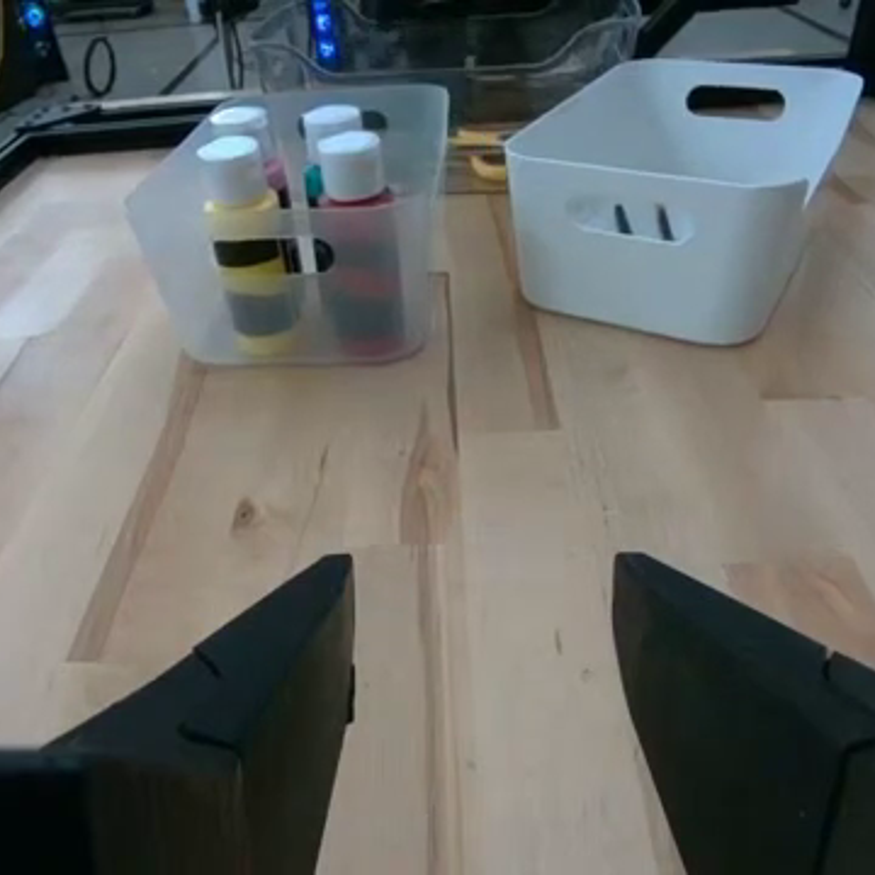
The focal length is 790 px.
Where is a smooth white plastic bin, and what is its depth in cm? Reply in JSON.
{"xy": [761, 156], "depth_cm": 47.4}
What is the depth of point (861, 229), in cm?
45.4
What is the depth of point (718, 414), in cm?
33.1
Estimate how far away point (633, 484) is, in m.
0.302
